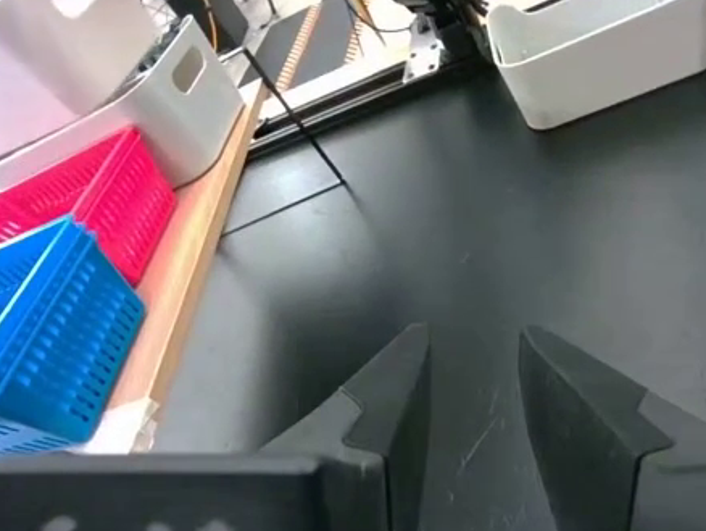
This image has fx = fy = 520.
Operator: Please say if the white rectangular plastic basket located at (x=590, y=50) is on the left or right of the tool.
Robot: Right
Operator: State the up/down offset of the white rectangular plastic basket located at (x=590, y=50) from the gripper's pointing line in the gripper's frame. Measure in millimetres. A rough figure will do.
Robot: Up 68 mm
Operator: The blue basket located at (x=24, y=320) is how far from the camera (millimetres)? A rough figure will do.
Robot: About 246 mm
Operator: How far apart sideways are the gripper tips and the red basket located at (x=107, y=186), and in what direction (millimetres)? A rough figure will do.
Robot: Left 218 mm
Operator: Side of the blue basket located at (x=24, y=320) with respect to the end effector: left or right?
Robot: Left
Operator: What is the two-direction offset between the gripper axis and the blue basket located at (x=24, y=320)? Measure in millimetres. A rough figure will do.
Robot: Left 203 mm, down 58 mm
